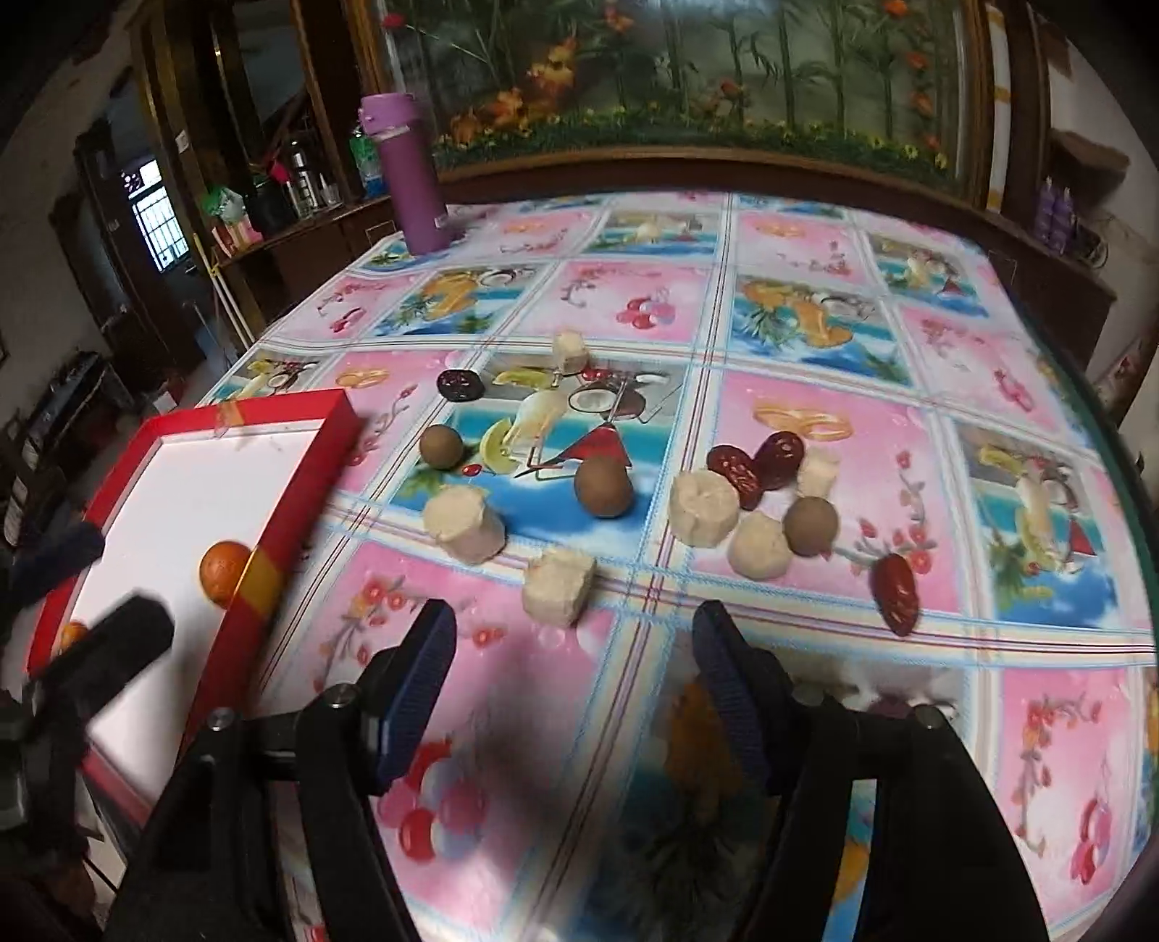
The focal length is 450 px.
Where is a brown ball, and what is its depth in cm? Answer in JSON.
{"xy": [605, 492], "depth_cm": 17.2}
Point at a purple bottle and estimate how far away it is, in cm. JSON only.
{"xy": [424, 198], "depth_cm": 42.1}
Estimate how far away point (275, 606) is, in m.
0.17
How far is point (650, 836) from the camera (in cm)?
10.4
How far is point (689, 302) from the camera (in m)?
0.29
